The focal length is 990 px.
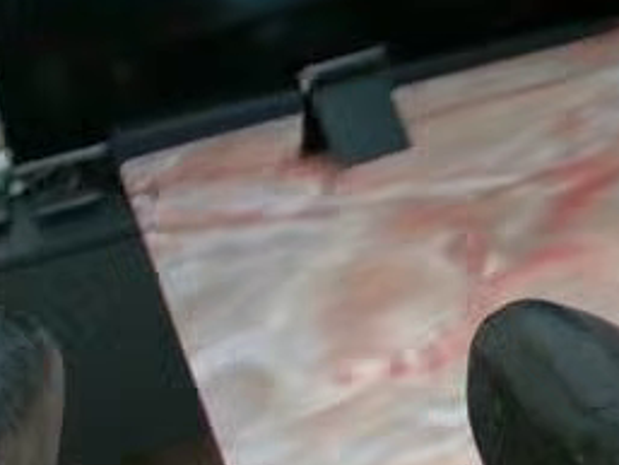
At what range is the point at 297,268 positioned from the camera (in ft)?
1.887

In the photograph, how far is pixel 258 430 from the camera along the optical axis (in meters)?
0.394

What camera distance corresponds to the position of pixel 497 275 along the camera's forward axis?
50.8cm

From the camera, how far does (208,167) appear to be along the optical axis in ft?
2.805

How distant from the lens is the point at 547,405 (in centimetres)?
8.5

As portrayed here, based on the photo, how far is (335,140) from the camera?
769 mm

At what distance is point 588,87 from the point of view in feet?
2.789

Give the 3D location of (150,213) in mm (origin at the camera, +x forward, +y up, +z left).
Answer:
(757, 14, 125)

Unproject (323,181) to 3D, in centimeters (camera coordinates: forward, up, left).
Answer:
(74.1, 3.6, -0.9)

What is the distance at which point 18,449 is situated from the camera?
76 millimetres

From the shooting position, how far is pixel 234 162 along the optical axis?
0.853m
